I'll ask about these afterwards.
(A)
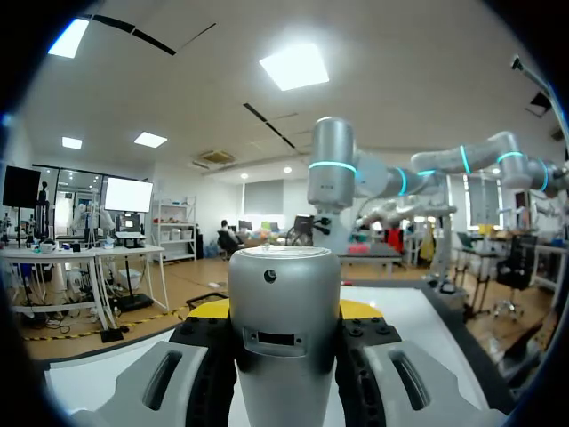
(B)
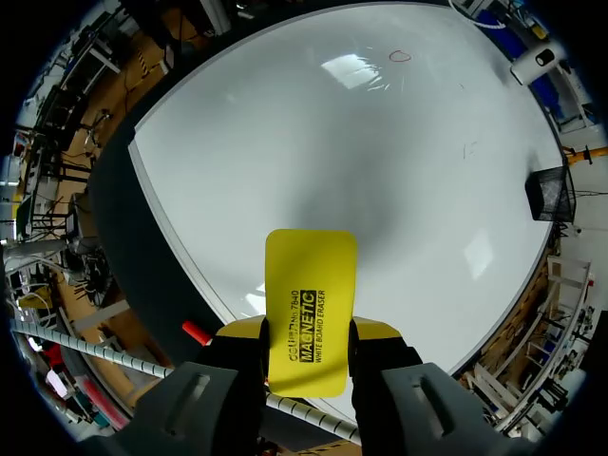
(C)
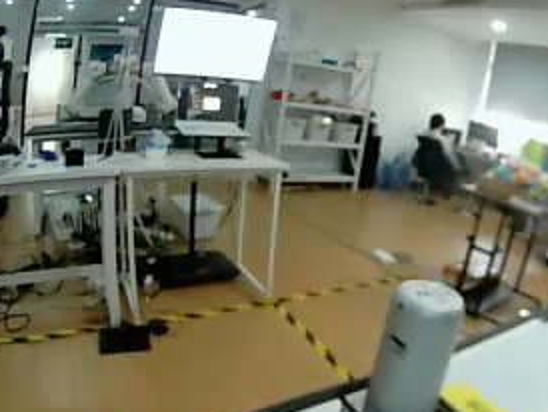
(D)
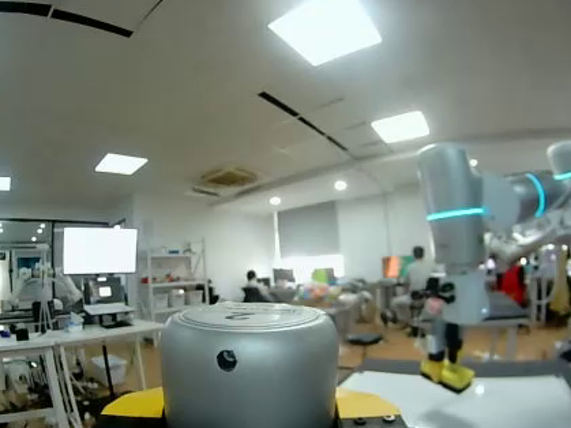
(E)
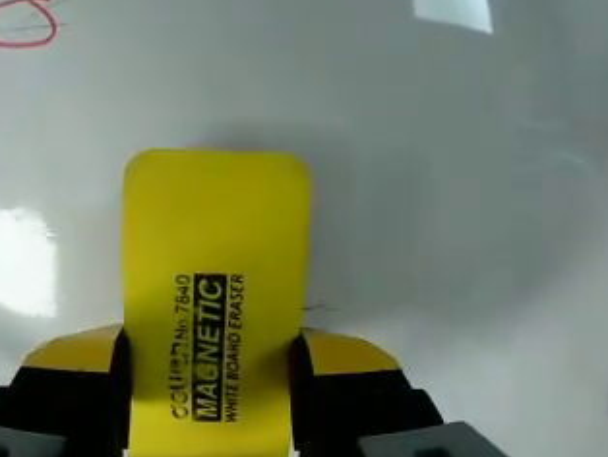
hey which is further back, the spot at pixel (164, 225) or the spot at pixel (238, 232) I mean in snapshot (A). The spot at pixel (238, 232)
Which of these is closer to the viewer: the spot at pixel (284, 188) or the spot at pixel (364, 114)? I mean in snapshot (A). The spot at pixel (364, 114)
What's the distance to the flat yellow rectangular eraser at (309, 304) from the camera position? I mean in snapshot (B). 0.09 m
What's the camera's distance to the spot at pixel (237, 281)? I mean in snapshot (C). 2.47 m
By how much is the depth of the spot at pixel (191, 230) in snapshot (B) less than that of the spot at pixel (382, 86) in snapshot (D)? 2.25 m
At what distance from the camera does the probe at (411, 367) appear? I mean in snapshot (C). 0.25 m
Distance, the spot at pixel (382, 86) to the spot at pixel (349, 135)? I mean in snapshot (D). 1.06 m
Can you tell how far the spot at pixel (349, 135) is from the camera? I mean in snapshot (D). 3.46 m
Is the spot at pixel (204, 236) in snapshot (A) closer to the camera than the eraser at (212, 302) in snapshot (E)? No
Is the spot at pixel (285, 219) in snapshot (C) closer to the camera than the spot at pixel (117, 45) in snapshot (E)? No
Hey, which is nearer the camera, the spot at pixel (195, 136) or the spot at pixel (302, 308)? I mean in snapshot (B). The spot at pixel (302, 308)
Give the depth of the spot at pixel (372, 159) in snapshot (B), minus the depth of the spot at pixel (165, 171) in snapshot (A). -3.96 m
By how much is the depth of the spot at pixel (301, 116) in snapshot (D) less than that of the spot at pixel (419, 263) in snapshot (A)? 0.85 m
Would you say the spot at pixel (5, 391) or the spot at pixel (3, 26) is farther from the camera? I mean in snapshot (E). The spot at pixel (3, 26)
